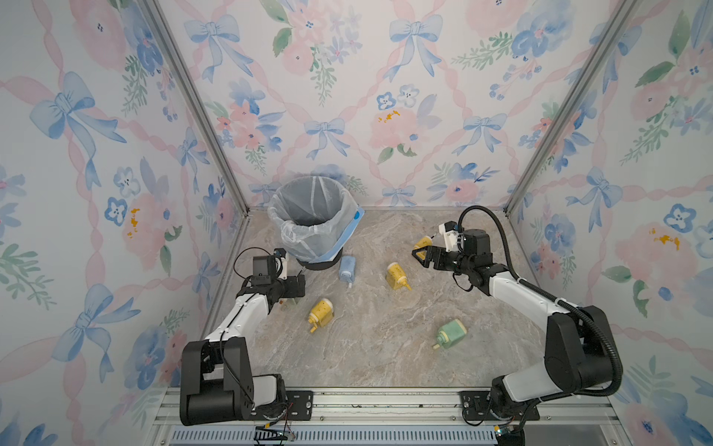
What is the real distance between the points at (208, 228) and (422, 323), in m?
0.82
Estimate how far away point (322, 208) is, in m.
1.01
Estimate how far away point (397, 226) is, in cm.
117.4
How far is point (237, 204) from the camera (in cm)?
121.3
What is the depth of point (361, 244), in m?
1.11
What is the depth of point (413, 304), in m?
0.95
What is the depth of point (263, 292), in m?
0.63
